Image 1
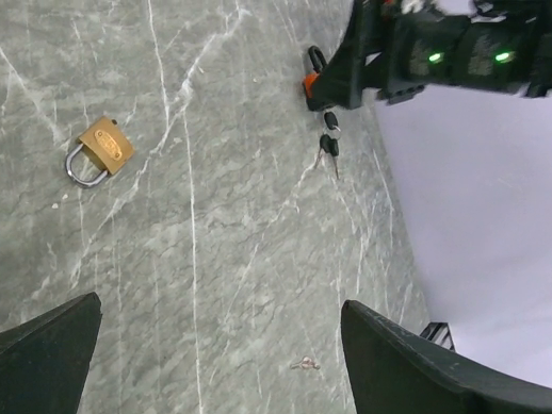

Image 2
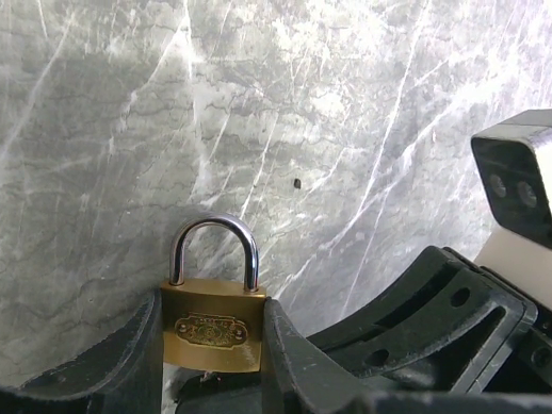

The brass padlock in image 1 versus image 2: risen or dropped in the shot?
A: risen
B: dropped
A
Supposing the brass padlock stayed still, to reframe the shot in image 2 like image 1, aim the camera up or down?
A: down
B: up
A
